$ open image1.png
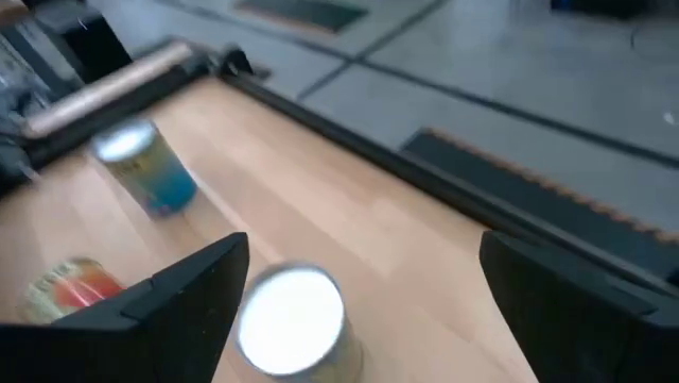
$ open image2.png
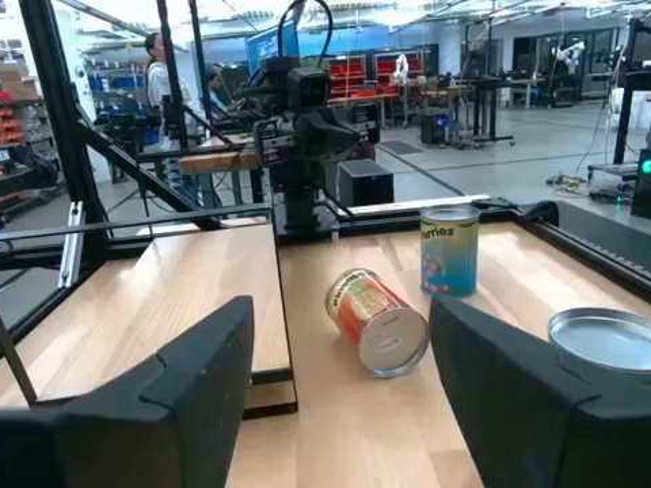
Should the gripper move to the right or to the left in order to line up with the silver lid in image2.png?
right

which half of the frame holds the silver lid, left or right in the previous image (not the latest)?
left

